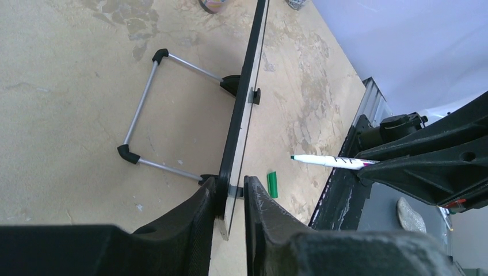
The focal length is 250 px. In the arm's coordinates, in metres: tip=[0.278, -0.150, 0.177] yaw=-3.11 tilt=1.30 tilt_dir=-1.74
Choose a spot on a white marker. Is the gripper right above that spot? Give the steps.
White marker: at (329, 161)
Where the gripper would land: (150, 210)
Offset right in the image ≈ 0.107 m
Offset up in the image ≈ 0.037 m
Image right, in the arm's axes = (cos(yaw), sin(yaw)) = (cos(-3.11), sin(-3.11)) = (-1.000, -0.032)
Image up, in the arm's axes = (-sin(yaw), cos(yaw)) = (0.032, -1.000)
Move = offset right × image right + offset up × image up = 0.107 × (-1.000, -0.032) + 0.037 × (0.032, -1.000) = (-0.106, -0.040) m
Goal = tip + move = (0.278, -0.150) + (-0.106, -0.040) = (0.172, -0.190) m
Length of the move = √((-0.106)² + (-0.040)²) = 0.113 m
Lined up (within 0.02 m)? 0.113 ≥ 0.02, so no
